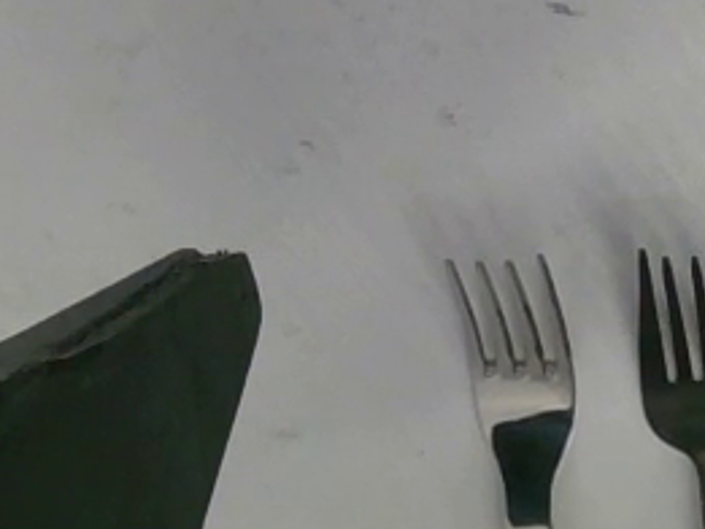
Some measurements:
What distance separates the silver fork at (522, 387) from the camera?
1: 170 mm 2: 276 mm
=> 2
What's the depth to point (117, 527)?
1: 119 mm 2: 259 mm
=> 1
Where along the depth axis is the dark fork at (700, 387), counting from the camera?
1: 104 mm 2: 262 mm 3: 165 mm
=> 2
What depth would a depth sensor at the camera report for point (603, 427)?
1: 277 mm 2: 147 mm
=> 1
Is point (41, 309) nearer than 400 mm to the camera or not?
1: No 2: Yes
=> 2
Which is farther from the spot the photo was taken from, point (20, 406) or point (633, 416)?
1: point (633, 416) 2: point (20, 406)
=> 1
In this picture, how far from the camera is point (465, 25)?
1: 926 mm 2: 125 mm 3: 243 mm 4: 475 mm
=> 3
